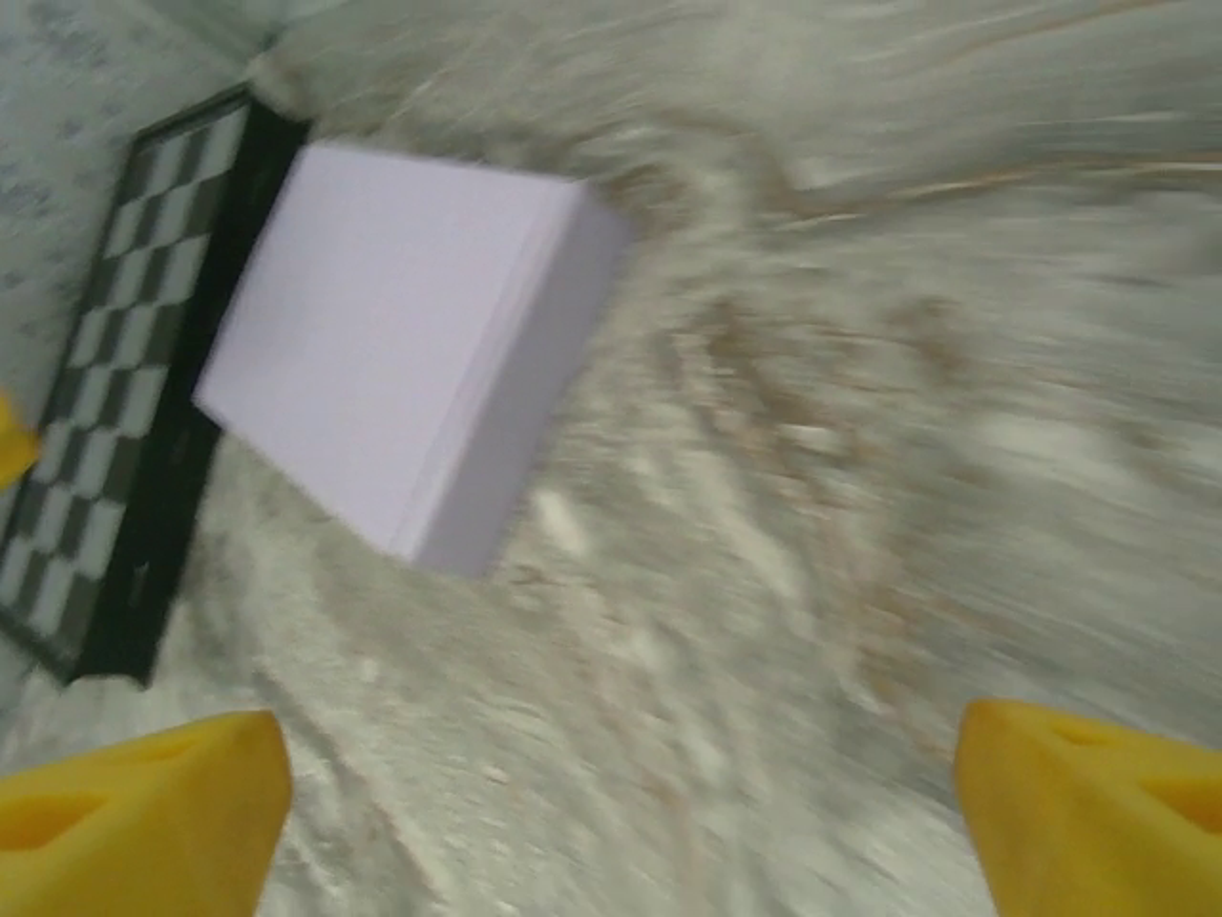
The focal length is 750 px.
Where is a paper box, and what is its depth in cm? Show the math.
Location: (401, 348)
Edge pixels: (328, 509), (479, 169)
Apparent size = sqrt((479 - 328)^2 + (509 - 169)^2) = 372 px
Physical size ≈ 14.0 cm
Distance = focal length * physical size / apparent size = 750 * 14.0 / 372 = 28.2 cm
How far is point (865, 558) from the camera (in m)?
0.202
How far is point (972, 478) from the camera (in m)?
0.190
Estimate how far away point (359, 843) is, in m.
0.290
